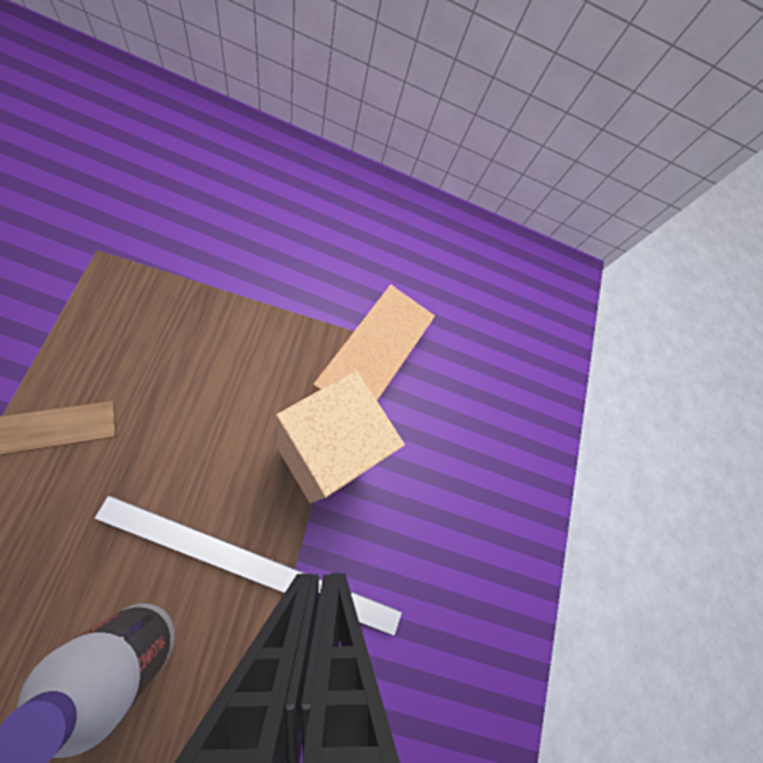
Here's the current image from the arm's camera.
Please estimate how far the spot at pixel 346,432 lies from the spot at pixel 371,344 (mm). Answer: 183
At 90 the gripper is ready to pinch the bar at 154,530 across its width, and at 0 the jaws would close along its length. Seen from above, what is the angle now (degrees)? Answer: 21
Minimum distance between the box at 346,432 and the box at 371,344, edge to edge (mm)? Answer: 10
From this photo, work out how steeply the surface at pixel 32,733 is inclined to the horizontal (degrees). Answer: 0
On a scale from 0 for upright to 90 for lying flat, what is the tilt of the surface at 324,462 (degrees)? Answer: 90
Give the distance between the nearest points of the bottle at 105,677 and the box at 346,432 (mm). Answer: 152
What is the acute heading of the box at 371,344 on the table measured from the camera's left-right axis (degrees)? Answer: 57
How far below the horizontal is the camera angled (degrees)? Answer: 68
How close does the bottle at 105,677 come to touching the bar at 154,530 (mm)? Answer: 48
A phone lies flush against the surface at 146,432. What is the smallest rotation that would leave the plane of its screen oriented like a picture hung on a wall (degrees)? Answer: 90
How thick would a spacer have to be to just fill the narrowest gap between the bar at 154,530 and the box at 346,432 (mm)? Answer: 60
